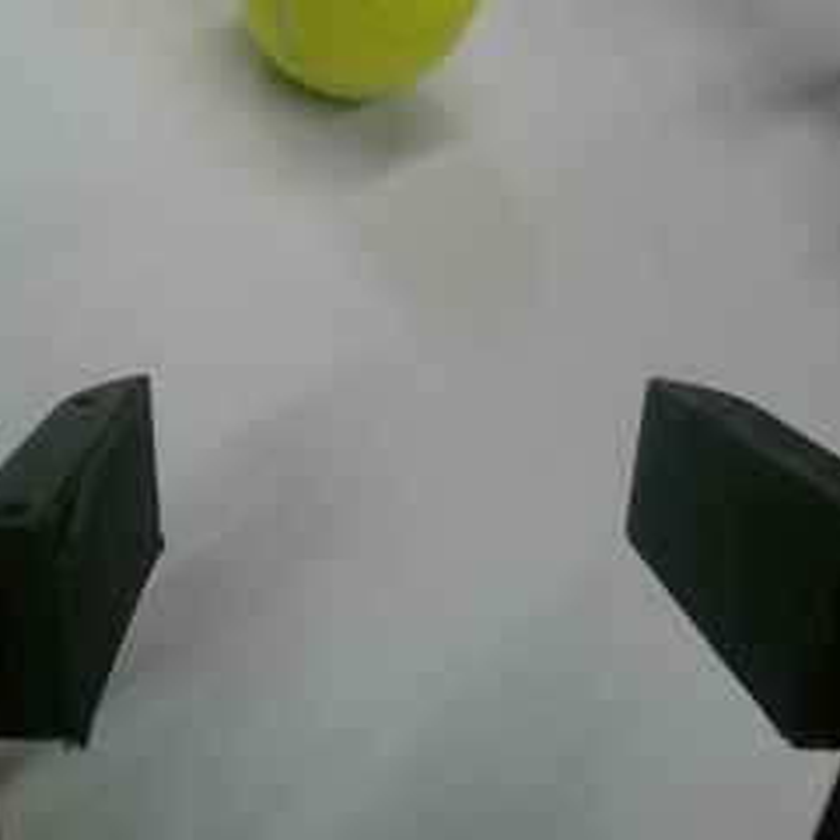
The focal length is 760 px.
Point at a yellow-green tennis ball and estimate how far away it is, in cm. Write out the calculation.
Pixel: (358, 47)
Endpoints: (264, 50), (449, 50)
Size in pixels = 449 - 264 = 185 px
Actual size ≈ 4.8 cm
Depth = focal length · actual size / size in pixels = 760 · 4.8 / 185 = 19.7 cm
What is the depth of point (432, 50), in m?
0.192
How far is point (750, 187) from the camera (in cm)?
27.0
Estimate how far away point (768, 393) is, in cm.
21.8
